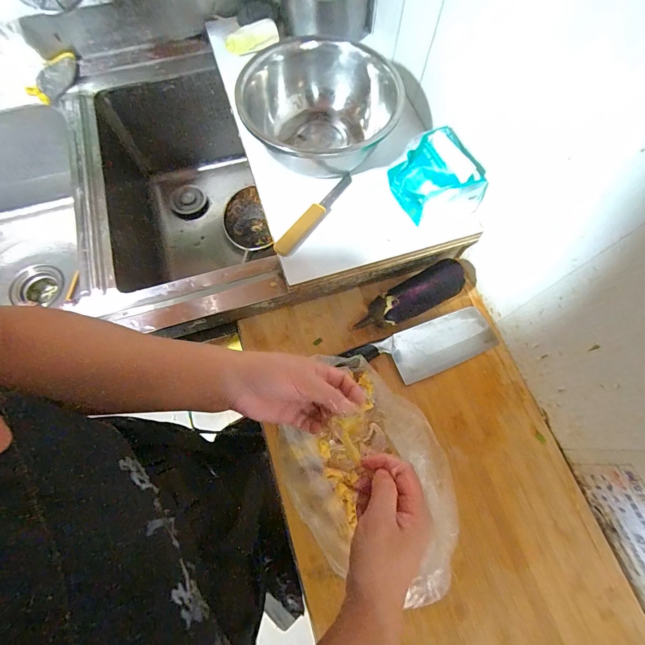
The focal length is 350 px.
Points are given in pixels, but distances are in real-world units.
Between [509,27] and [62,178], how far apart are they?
0.89 meters

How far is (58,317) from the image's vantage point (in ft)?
0.97

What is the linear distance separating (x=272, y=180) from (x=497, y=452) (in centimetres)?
58.6

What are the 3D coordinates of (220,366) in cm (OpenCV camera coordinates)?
(-9.3, 4.0, 31.7)

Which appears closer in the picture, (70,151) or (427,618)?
(427,618)

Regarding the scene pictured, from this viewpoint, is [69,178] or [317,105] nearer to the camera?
[317,105]

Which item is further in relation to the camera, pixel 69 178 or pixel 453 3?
pixel 69 178

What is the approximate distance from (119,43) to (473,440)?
950mm

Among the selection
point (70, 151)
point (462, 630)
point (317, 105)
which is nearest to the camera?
point (462, 630)

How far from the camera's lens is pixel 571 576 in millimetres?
432

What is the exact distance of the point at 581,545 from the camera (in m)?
0.44

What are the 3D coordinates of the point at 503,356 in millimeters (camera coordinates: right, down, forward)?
(278, 53, 535)

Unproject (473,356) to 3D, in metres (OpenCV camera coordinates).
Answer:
(0.232, 0.053, 0.535)

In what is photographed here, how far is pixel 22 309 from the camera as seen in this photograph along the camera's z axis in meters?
0.29

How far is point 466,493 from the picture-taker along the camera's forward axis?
0.47 metres

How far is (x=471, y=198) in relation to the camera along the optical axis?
0.48 m

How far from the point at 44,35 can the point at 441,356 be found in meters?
0.91

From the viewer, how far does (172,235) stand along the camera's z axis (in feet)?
2.67

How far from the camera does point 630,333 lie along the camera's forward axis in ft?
1.12

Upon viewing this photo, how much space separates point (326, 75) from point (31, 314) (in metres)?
0.53

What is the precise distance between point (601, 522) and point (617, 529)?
2.2 cm

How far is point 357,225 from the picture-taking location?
56.0cm

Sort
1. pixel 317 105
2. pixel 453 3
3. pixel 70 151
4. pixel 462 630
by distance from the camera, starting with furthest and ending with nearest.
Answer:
pixel 70 151 > pixel 317 105 > pixel 453 3 > pixel 462 630
